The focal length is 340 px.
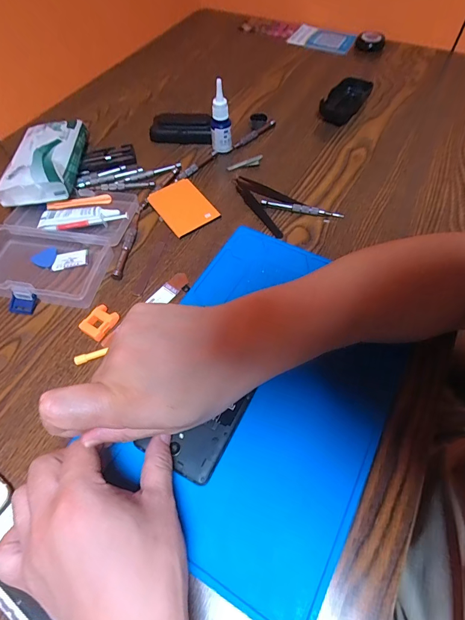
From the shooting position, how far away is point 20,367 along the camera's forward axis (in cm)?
34.1

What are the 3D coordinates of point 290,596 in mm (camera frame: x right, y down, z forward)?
(41, 203, 241)

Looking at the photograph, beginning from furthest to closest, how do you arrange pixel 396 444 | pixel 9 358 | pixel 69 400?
pixel 9 358, pixel 396 444, pixel 69 400

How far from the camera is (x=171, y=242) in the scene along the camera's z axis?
0.423m

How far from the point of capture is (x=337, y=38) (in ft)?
2.365

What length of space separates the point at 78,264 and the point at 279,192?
0.892ft

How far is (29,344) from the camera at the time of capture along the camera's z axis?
0.353 m

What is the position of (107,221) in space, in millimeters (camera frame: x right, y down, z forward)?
(-156, -111, 425)

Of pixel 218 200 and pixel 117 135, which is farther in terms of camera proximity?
pixel 117 135

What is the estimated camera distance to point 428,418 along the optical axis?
30.9cm

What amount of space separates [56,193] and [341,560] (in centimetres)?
48.8

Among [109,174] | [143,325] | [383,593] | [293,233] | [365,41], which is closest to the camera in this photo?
[143,325]

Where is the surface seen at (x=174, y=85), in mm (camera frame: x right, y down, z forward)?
(-110, -428, 652)

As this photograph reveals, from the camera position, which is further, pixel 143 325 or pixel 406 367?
pixel 406 367

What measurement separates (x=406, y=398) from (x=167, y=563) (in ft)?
0.761

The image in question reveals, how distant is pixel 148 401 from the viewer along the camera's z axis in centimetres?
19.8

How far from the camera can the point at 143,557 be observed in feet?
0.650

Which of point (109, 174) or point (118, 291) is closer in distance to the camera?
point (118, 291)

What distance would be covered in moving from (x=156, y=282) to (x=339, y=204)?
0.855 ft

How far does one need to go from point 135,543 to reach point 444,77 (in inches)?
33.45

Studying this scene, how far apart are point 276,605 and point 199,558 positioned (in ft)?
0.200

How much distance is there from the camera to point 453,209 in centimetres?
44.0

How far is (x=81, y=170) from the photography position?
1.637ft
